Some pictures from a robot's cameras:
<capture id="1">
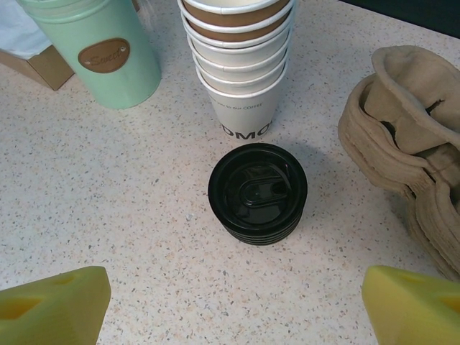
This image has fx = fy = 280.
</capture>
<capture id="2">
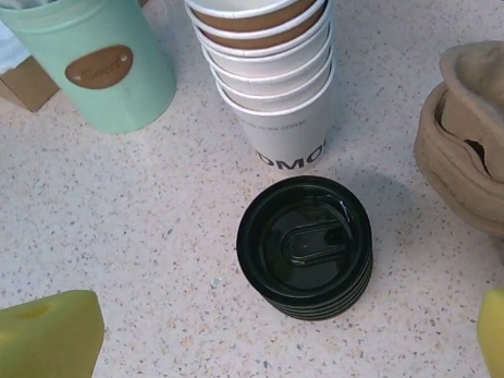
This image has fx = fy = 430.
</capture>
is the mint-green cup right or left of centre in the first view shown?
Left
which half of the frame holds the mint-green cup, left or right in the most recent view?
Left
